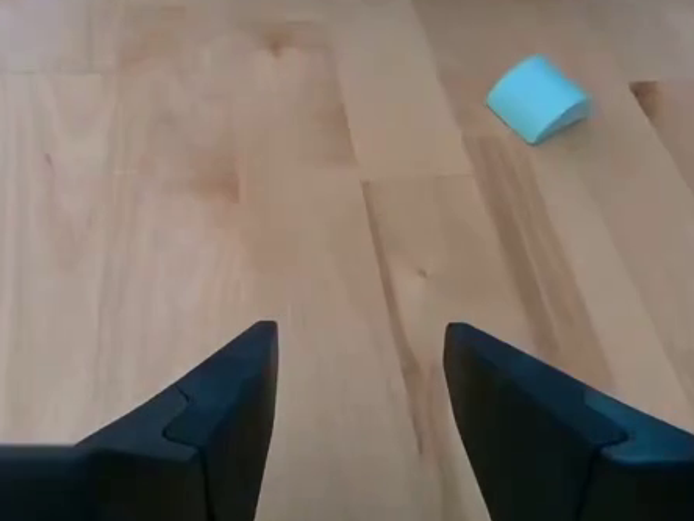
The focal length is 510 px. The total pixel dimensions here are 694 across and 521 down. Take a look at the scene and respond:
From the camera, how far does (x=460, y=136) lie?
0.717 ft

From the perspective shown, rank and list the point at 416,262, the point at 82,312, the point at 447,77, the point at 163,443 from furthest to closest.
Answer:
1. the point at 447,77
2. the point at 416,262
3. the point at 82,312
4. the point at 163,443

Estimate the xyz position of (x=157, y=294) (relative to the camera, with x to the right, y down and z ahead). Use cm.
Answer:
(-6.2, 1.1, 16.2)

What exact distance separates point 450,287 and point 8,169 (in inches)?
6.52

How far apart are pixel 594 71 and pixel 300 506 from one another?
24.0 cm

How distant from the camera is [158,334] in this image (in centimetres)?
15.5

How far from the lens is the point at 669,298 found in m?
0.192

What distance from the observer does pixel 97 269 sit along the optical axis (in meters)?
0.163

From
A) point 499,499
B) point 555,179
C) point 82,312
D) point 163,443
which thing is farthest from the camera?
point 555,179

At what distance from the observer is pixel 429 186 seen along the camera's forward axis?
0.662 ft

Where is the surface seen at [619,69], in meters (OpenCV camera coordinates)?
(0.135, -0.095, 0.259)

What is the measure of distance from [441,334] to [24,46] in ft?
0.690

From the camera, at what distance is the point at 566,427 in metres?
0.065

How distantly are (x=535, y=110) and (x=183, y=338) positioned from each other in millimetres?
168

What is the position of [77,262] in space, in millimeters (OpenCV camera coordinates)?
(-90, 0, 163)

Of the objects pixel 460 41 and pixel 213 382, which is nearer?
pixel 213 382

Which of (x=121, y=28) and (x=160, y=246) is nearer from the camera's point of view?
(x=160, y=246)

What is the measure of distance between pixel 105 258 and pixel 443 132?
0.471 feet

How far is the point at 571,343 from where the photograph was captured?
17.6 centimetres

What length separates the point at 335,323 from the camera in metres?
0.167

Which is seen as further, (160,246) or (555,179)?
(555,179)

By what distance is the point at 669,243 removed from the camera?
206 mm

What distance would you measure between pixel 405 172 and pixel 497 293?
0.195 feet
